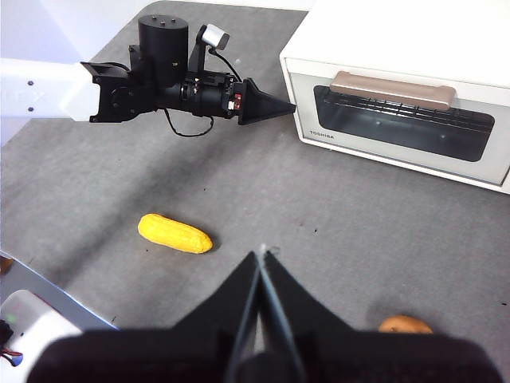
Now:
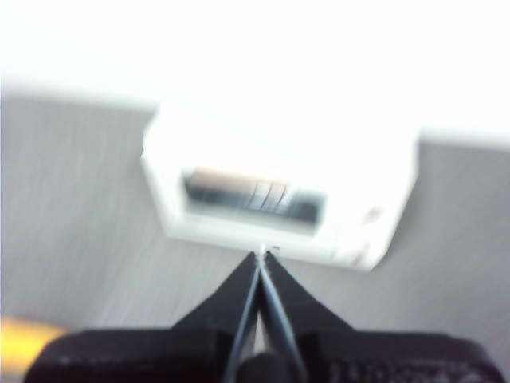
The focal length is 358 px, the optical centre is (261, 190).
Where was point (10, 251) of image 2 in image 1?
[163, 154]
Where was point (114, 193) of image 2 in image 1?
hidden
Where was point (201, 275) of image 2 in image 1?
[331, 191]
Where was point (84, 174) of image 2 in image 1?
hidden
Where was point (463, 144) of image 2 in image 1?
out of view
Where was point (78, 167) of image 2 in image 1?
hidden
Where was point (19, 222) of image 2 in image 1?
[169, 128]
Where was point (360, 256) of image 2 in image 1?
out of view
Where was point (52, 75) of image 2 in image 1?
out of view
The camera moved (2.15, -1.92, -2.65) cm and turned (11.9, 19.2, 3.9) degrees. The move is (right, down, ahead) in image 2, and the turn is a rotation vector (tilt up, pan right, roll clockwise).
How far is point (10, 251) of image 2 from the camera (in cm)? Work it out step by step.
Match in image 1: (163, 154)
Lens distortion: small
Without the rotation = (163, 154) rotated by (-11.9, -19.2, -3.9) degrees = (14, 242)
Parallax in y = 242 − 251 = -9 px, too small to triangulate
Depth ≈ 62.2 cm
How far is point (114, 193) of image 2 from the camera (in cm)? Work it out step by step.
Match in image 1: hidden, so can't triangulate
Depth ≈ 70.7 cm
